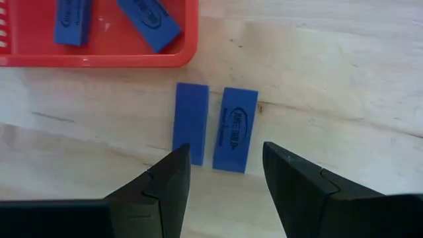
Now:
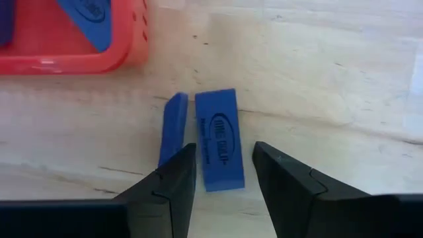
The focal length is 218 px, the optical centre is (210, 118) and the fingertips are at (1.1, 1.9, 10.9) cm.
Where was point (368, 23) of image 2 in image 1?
[384, 31]
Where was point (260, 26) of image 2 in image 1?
[287, 32]
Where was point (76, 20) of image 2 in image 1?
[138, 26]
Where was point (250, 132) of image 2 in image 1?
[272, 120]
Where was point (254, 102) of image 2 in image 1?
[278, 97]
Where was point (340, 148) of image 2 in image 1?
[352, 139]
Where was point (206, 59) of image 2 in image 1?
[240, 59]
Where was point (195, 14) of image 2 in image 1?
[232, 22]
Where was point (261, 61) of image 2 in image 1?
[286, 62]
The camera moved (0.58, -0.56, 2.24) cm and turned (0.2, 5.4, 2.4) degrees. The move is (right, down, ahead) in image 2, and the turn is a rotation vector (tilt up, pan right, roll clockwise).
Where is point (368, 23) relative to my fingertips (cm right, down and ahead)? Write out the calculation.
In image 1: (384, 31)
Lens distortion: small
Without the rotation = (384, 31) rotated by (-0.2, -5.4, -2.4) degrees = (349, 31)
Disparity in x = 349 - 368 = -19 px
Pixels from centre = 349 - 210 = 139 px
Depth = (focal length · move right - pixels from centre · move ahead) / disparity = (218 · 0.58 - 139 · 2.24) / (-19) = (126.44 - 311.36) / (-19) = -184.92 / (-19) = 9.7 cm
Right of the camera ≈ 7.2 cm
Down from the camera ≈ -4.3 cm
From the fingertips = (right, down, depth) - fingertips = (7.2, -4.3, 9.7) - (1.1, 1.9, 10.9) = (6.1, -6.2, -1.2) cm
Between the fingers? no
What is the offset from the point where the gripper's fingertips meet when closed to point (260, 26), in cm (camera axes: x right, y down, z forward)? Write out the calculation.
In image 1: (287, 32)
Lens distortion: small
Without the rotation = (287, 32) rotated by (-0.2, -5.4, -2.4) degrees = (261, 33)
Disparity in y = 33 - 26 = 7 px, too small to triangulate
Estimated depth ≈ 10.5 cm
Right of the camera = (x - centre x) · depth / focal length = (260 - 210) · 10.5 / 218 = 2.4 cm
Down from the camera = (y - centre y) · depth / focal length = (26 - 118) · 10.5 / 218 = -4.4 cm
From the fingertips = (right, down, depth) - fingertips = (2.4, -4.4, 10.5) - (1.1, 1.9, 10.9) = (1.3, -6.3, -0.4) cm
Between the fingers? no
